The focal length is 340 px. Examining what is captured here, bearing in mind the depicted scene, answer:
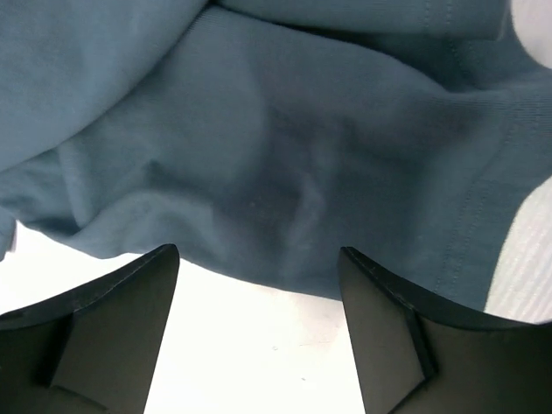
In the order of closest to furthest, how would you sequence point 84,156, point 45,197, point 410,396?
point 410,396, point 84,156, point 45,197

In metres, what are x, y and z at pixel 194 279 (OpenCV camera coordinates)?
(-0.050, 0.044, 0.207)

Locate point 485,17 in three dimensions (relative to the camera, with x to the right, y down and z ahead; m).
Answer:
(0.072, -0.065, 0.118)

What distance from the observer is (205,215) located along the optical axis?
0.187m

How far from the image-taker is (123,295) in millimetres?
93

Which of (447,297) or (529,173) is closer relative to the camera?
(529,173)

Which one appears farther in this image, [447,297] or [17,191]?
[17,191]

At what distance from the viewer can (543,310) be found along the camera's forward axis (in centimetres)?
15.7

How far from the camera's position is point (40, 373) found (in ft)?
0.196

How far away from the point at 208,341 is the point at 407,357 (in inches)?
6.81

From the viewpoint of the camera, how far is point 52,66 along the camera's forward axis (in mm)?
141

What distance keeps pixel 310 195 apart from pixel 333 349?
95 millimetres

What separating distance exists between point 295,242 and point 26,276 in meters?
0.214

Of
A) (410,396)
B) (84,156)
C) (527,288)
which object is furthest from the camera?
(84,156)

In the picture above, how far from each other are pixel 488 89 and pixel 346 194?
0.069 m

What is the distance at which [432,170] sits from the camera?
146 millimetres

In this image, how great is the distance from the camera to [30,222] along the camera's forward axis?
224 mm

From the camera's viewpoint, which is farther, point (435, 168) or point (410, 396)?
point (435, 168)

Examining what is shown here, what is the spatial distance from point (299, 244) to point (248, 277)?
0.038 m

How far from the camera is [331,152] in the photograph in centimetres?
15.4

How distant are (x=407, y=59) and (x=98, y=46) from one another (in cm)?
12.4

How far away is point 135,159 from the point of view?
0.618 feet

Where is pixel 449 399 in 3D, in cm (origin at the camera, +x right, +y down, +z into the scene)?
(3.2, 3.5, 6.1)
